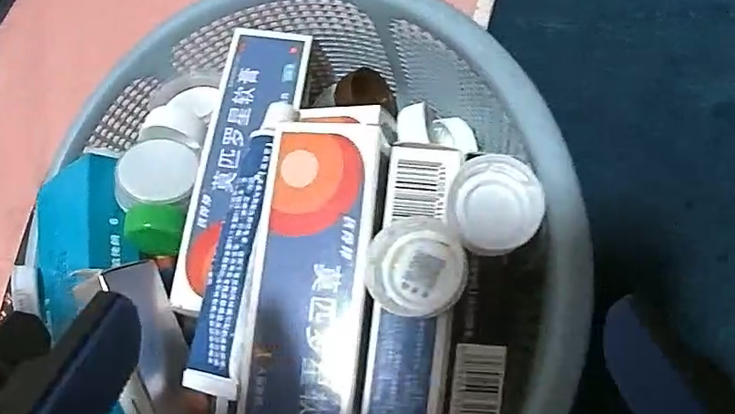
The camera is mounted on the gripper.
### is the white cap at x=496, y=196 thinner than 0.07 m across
yes

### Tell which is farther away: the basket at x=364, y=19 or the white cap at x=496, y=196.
basket

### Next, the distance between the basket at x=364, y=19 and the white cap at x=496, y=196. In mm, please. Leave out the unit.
98

